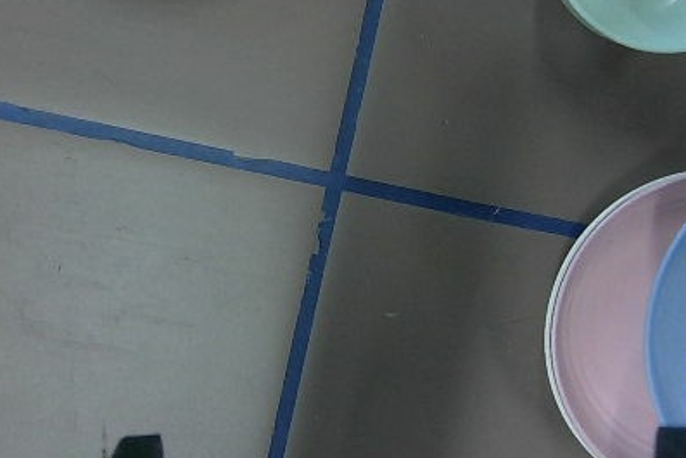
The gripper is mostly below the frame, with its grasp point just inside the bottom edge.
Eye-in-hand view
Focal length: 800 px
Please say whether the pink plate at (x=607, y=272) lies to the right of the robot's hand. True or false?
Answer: True
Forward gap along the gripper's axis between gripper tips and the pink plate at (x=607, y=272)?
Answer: 0.326 m
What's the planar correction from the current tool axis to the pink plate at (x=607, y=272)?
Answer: Right: 0.150 m, down: 0.045 m
